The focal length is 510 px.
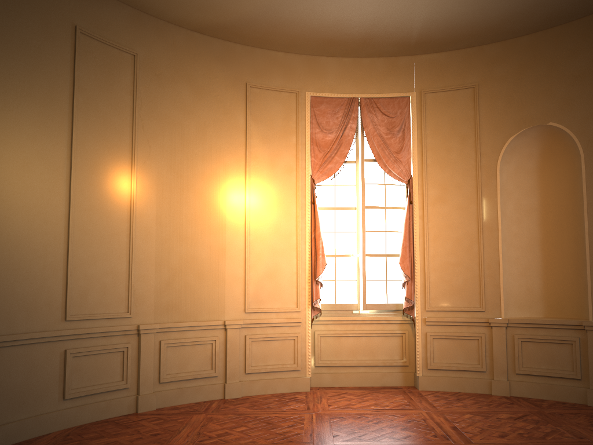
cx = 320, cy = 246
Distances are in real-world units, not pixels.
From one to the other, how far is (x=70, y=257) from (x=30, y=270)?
1.30ft

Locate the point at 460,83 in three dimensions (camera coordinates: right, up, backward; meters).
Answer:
(1.76, 2.06, -6.48)

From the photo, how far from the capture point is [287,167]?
6.45m

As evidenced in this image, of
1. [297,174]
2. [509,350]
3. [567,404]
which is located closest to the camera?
[567,404]

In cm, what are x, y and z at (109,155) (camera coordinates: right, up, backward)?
(-213, 92, -520)

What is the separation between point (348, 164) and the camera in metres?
6.82

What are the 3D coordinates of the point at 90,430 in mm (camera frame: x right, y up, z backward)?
(-2053, -1645, -4593)

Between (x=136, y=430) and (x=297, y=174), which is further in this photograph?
(x=297, y=174)

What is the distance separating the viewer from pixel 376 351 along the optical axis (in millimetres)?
6621

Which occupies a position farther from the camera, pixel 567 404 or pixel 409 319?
pixel 409 319

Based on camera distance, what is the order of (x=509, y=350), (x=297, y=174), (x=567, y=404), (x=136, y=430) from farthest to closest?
(x=297, y=174) > (x=509, y=350) > (x=567, y=404) > (x=136, y=430)

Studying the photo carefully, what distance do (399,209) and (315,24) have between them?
97.8 inches

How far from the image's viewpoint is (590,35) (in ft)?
18.6

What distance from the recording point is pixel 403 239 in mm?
6419

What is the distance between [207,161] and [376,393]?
3.39m

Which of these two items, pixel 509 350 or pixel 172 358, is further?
pixel 509 350

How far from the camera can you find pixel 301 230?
253 inches

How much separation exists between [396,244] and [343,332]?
1.33 m

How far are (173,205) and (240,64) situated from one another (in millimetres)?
1991

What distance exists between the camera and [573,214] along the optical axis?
605cm

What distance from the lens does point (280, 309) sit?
247 inches

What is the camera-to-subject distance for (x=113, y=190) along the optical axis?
17.1 ft

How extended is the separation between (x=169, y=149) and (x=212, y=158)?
0.53m
